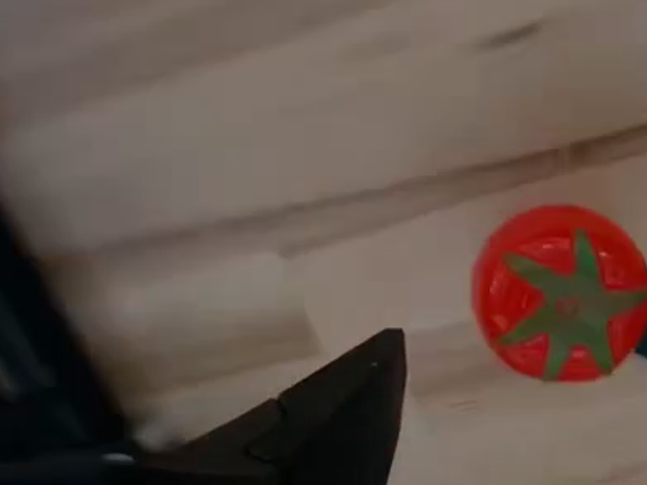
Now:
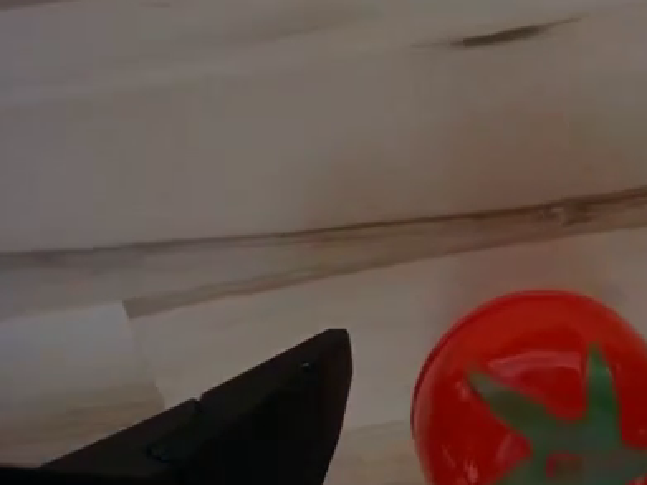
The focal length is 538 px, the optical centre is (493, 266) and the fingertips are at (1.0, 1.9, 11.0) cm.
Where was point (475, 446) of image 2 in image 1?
[508, 301]
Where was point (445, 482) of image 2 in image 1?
[493, 329]
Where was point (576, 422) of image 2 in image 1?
[571, 278]
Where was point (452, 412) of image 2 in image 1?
[492, 282]
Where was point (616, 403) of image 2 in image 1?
[596, 263]
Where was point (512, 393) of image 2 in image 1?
[529, 265]
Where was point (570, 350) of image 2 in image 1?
[565, 235]
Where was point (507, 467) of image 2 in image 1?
[529, 312]
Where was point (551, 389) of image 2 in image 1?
[554, 260]
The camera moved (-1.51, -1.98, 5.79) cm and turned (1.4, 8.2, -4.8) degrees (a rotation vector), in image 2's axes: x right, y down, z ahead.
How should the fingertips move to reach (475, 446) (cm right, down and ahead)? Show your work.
In image 1: (508, 301)
Lens distortion: small
With the camera's turn undone = (508, 301) rotated by (-1.4, -8.2, 4.8) degrees = (427, 312)
Parallax in y = 312 - 446 = -134 px
Pixels from centre = 312 - 266 = 46 px
Depth = (focal length * move down - pixels from centre * move ahead) / parallax = (538 * (-1.98) - 46 * 5.79) / (-134) = (-1065.24 - 266.34) / (-134) = -1331.58 / (-134) = 9.9 cm
Right of the camera = (x - centre x) * depth / focal length = (475 - 493) * 9.9 / 538 = -0.3 cm
Down from the camera = (y - centre y) * depth / focal length = (446 - 266) * 9.9 / 538 = 3.3 cm
From the fingertips = (right, down, depth) - fingertips = (-0.3, 3.3, 9.9) - (1.0, 1.9, 11.0) = (-1.3, 1.4, -1.1) cm
Would the fingertips close on that exact spot? maybe
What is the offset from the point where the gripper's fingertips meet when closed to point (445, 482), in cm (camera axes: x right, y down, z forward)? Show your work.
In image 1: (493, 329)
Lens distortion: small
With the camera's turn undone = (493, 329) rotated by (-1.4, -8.2, 4.8) degrees = (409, 340)
Parallax in y = 340 - 482 = -142 px
Pixels from centre = 340 - 266 = 74 px
Depth = (focal length * move down - pixels from centre * move ahead) / parallax = (538 * (-1.98) - 74 * 5.79) / (-142) = (-1065.24 - 428.46) / (-142) = -1493.7 / (-142) = 10.5 cm
Right of the camera = (x - centre x) * depth / focal length = (445 - 493) * 10.5 / 538 = -0.9 cm
Down from the camera = (y - centre y) * depth / focal length = (482 - 266) * 10.5 / 538 = 4.2 cm
From the fingertips = (right, down, depth) - fingertips = (-0.9, 4.2, 10.5) - (1.0, 1.9, 11.0) = (-1.9, 2.3, -0.5) cm
Would the fingertips close on that exact spot? no
